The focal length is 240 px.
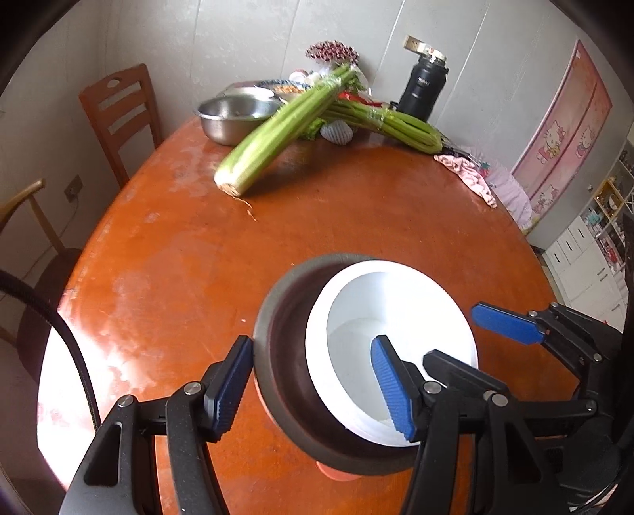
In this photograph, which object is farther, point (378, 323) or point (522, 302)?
point (522, 302)

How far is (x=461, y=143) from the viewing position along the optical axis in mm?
1029

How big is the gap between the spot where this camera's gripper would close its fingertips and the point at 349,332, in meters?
0.025

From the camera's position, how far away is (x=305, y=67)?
0.714 metres

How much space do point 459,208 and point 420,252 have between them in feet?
0.688

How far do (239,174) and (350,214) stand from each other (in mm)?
149

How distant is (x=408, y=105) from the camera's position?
1.710 feet

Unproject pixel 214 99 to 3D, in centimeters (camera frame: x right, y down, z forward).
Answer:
(-19.1, -34.1, 34.6)

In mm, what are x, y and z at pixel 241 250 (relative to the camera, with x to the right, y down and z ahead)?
(-75, -27, 240)

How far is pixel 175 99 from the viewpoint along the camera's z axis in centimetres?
73.3

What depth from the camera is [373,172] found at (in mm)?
393

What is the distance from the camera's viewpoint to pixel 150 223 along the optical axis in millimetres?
235

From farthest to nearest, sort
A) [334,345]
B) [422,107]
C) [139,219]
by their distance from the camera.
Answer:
[422,107], [139,219], [334,345]

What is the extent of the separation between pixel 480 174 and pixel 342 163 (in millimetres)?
1078

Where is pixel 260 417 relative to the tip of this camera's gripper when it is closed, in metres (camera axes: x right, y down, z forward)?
(-0.040, 0.070, 0.026)

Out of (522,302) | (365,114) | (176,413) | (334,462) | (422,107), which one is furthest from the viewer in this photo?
(422,107)

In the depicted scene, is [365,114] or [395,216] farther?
[365,114]

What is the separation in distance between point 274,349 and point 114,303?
0.604 ft

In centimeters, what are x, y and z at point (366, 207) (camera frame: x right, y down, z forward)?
(7.3, -9.6, 32.4)

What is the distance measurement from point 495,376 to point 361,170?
1.232 ft

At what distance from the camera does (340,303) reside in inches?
5.31

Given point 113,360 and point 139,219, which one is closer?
point 113,360

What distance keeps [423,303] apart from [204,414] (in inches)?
5.35

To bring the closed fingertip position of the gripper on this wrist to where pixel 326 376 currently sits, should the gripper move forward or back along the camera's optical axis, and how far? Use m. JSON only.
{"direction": "back", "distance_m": 0.036}

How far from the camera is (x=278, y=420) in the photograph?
9.5 cm

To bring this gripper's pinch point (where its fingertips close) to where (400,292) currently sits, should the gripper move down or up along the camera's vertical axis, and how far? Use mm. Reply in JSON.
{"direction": "up", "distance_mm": 25}

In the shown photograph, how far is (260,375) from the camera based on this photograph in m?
0.104
